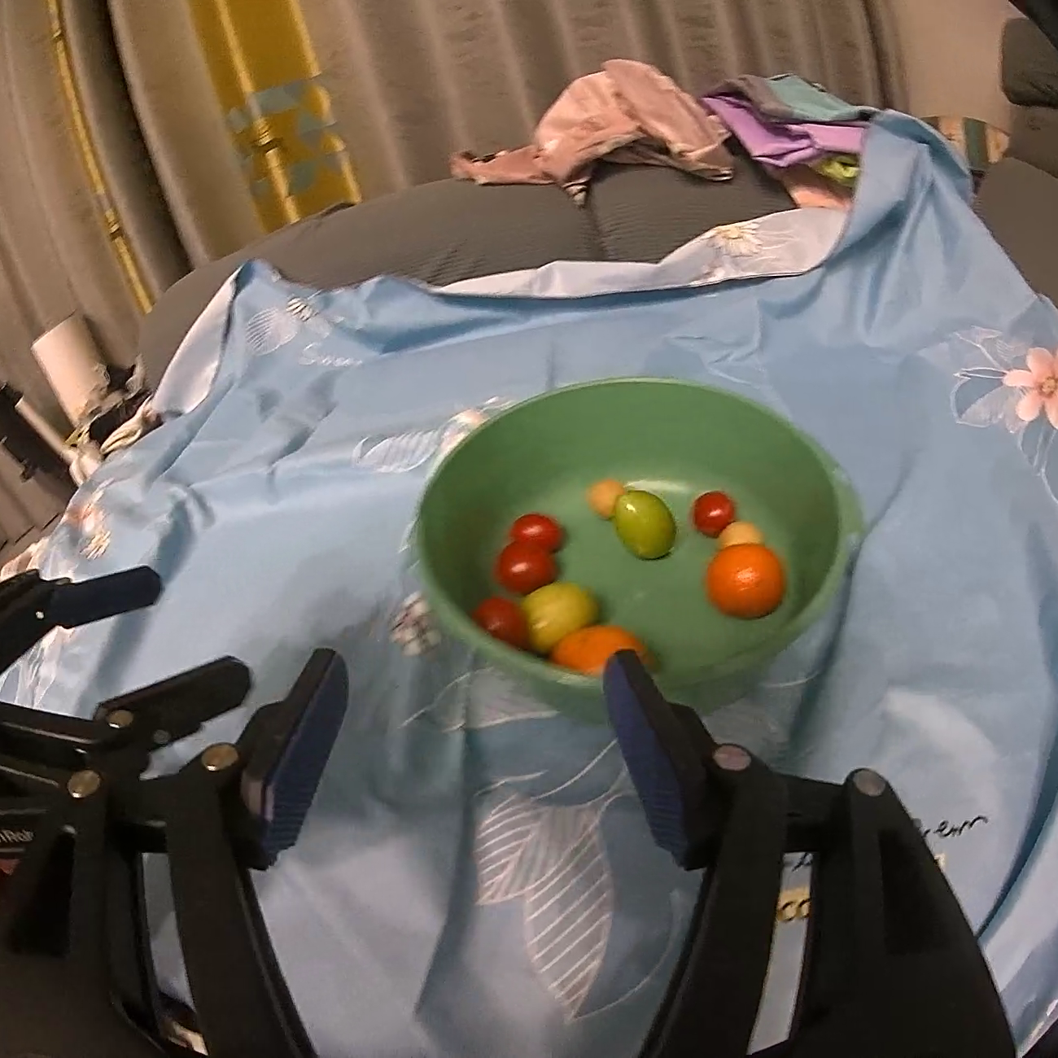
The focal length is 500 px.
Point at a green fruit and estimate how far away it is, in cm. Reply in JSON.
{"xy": [643, 519], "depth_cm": 26.5}
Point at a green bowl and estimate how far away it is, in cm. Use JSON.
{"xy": [671, 439], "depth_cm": 28.8}
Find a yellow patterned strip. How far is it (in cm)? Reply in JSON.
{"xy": [123, 255], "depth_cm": 86.8}
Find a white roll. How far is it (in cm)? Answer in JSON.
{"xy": [69, 358], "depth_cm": 91.1}
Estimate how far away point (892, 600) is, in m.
0.21
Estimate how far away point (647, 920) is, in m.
0.14
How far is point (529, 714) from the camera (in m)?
0.23
